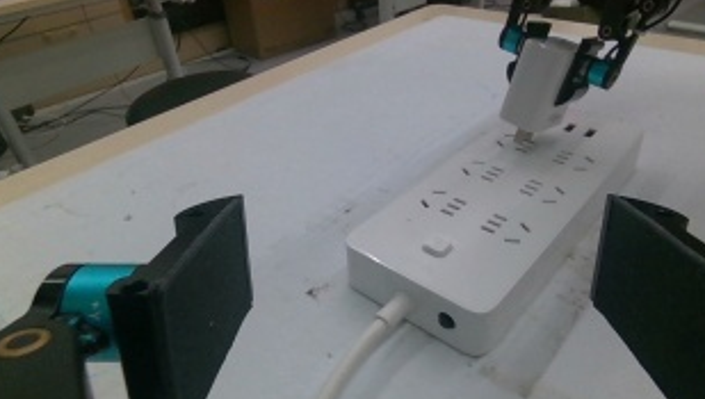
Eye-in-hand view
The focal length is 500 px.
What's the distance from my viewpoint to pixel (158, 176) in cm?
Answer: ~38.8 centimetres.
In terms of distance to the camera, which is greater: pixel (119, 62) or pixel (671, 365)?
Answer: Pixel (119, 62).
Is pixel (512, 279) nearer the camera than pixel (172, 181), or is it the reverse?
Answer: Pixel (512, 279).
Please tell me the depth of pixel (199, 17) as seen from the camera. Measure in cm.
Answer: ~263.2 centimetres.
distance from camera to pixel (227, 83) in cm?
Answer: ~117.0 centimetres.
